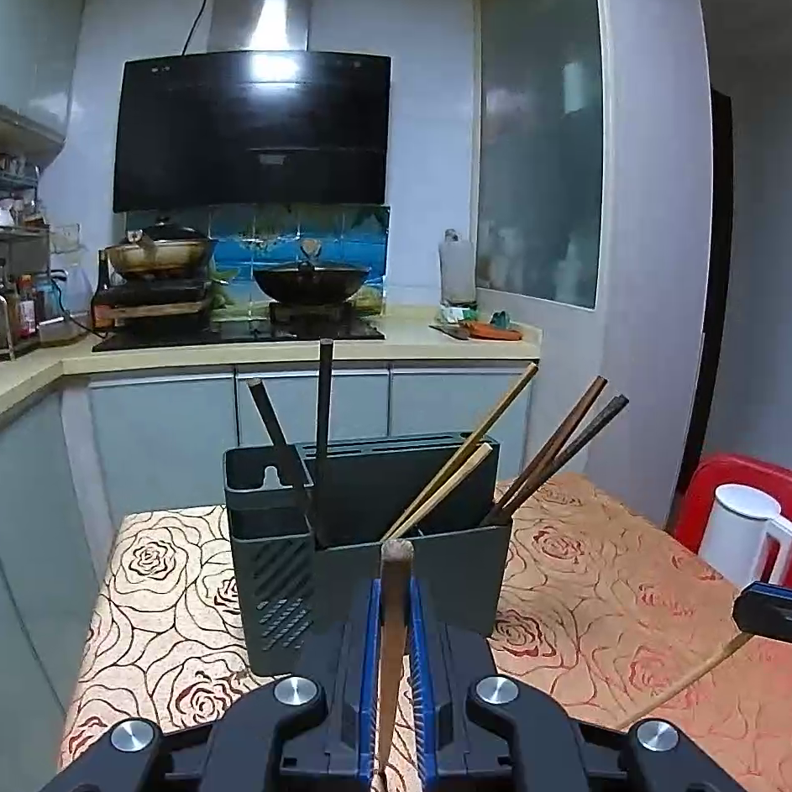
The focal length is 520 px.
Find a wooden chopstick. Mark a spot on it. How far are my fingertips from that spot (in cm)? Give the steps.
Where the fingertips would meet: at (385, 600), depth ~ 13.1 cm
Wooden chopstick: at (585, 402), depth ~ 36.6 cm
Forward = object depth - fingertip depth = 36.6 - 13.1 = 23.5 cm
Right of the fingertips ~ 14.9 cm
Down from the fingertips ~ -8.2 cm
Distance = sqrt(forward**2 + right**2 + down**2) = sqrt(23.5**2 + 14.9**2 + (-8.2)**2) = 29.0 cm
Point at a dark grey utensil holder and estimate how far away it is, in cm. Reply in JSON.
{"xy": [296, 588], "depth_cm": 35.0}
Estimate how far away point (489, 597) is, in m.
0.409
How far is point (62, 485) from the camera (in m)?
1.068
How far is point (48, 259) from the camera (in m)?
1.350
